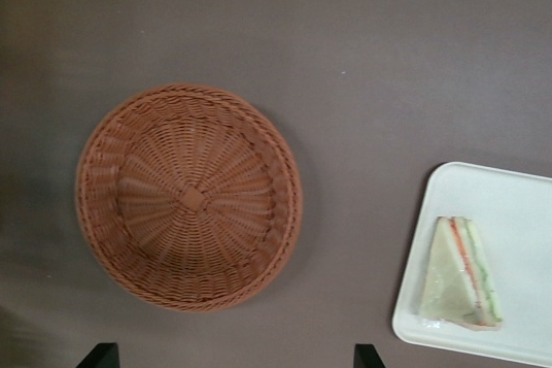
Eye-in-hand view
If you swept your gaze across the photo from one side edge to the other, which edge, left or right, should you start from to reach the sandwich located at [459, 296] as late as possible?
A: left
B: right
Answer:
A
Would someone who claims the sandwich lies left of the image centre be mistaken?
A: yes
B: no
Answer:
A
